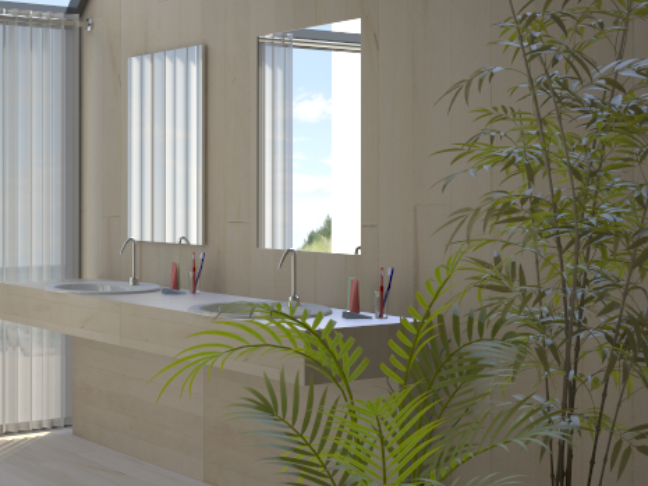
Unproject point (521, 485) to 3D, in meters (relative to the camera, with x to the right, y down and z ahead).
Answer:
(0.61, 0.75, 3.94)

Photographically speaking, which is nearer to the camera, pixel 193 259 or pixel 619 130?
pixel 619 130

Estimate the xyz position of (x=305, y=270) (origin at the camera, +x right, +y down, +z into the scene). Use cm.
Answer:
(-7, 11, 478)

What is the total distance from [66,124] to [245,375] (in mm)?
1934

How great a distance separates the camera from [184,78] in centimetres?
540

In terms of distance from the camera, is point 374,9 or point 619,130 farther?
point 374,9

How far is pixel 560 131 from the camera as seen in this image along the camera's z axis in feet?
9.41

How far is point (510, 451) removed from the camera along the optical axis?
156 inches

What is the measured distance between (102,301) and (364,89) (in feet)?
4.62

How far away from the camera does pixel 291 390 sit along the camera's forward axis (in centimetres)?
465

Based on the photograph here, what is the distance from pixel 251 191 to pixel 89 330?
0.89m

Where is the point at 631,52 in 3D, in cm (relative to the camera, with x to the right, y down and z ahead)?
(87, -54, 356)

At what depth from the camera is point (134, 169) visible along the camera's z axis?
18.9 feet

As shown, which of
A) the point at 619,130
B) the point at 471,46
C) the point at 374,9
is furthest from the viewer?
the point at 374,9

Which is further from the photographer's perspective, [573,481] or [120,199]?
[120,199]

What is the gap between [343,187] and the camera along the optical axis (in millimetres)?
4597

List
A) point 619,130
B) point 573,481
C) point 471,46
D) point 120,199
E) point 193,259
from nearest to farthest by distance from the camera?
1. point 619,130
2. point 573,481
3. point 471,46
4. point 193,259
5. point 120,199

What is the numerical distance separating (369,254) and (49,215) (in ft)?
7.16

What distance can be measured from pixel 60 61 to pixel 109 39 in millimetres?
281

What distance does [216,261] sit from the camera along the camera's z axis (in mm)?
5276

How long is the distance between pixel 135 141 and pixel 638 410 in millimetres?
2957

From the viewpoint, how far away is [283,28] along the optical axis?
4.86m

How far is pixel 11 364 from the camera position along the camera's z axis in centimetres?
597
